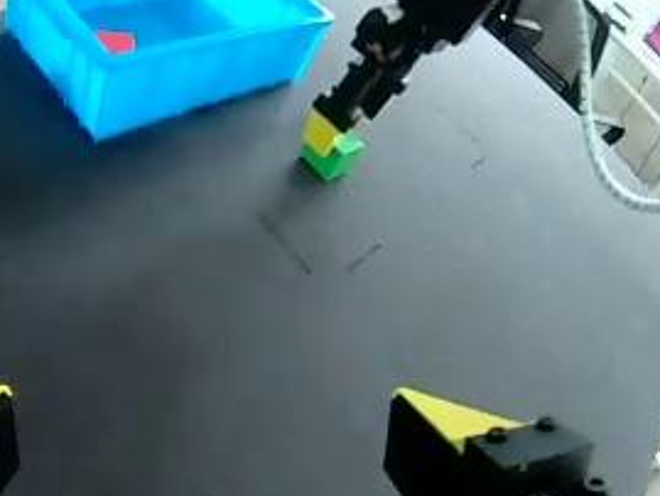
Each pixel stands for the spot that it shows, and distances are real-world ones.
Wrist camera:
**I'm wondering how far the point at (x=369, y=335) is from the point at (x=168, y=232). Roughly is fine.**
Approximately 14 cm.

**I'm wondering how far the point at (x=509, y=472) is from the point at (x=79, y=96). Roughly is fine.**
Approximately 32 cm.

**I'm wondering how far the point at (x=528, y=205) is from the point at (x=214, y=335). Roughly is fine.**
Approximately 37 cm.

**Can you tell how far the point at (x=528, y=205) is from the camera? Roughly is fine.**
It's roughly 51 cm from the lens.

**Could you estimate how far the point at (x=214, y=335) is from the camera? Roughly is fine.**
The depth is 27 cm.

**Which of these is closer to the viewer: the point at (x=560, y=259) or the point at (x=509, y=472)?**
It's the point at (x=509, y=472).

